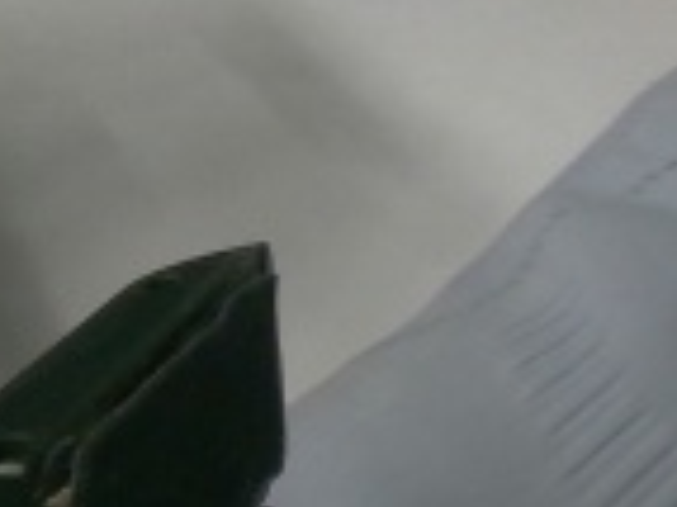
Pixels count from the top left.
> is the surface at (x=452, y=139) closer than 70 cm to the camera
yes
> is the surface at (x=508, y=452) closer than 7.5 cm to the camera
no
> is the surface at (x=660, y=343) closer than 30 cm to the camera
yes
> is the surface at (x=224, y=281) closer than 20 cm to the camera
yes
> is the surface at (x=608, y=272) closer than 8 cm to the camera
no
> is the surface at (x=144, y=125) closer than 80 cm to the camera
yes
